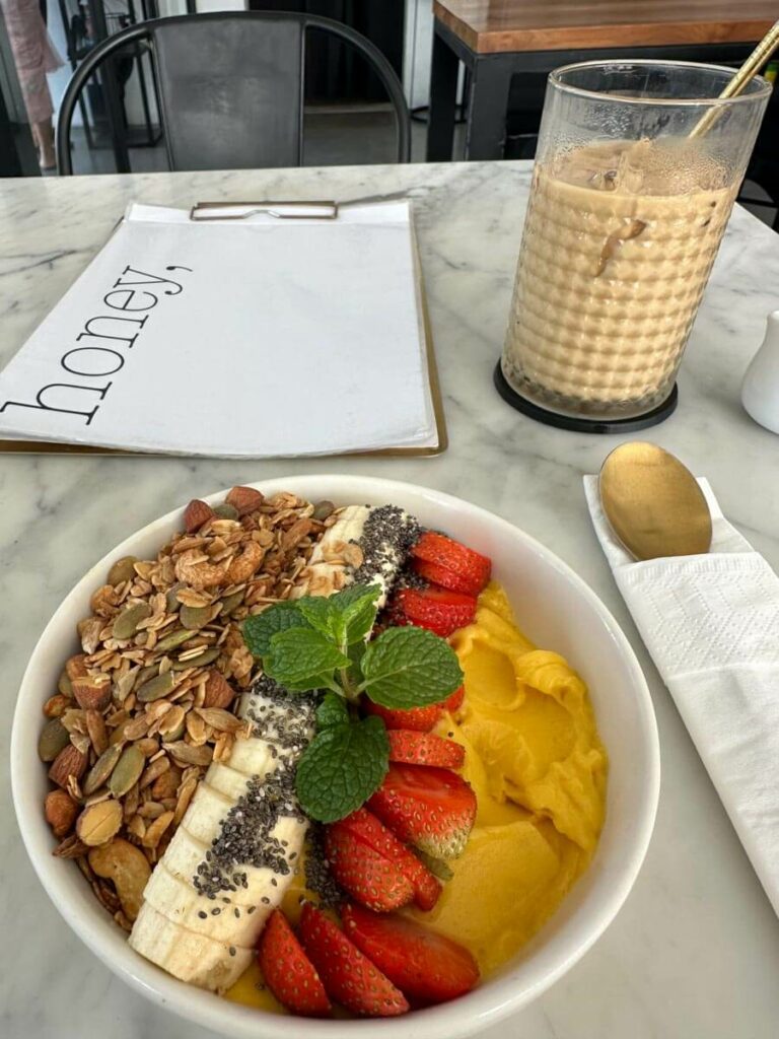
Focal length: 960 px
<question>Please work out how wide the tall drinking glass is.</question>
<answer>73 millimetres.</answer>
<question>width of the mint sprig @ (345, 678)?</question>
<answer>55 millimetres.</answer>
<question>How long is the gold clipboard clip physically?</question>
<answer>91 millimetres.</answer>
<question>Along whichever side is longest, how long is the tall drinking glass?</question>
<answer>144 millimetres.</answer>
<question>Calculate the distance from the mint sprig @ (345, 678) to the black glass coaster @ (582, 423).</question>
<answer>187 millimetres.</answer>
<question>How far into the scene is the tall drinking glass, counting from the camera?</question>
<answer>354 millimetres.</answer>
